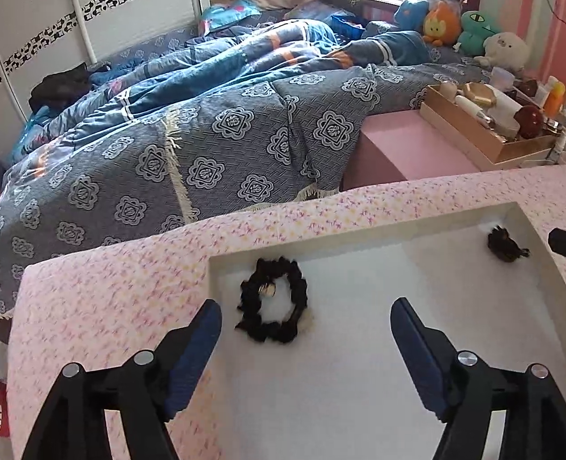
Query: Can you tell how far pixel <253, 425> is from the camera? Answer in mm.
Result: 164
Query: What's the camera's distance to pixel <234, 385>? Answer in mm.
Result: 183
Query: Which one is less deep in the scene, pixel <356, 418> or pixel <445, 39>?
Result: pixel <356, 418>
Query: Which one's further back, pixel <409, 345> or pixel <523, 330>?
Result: pixel <523, 330>
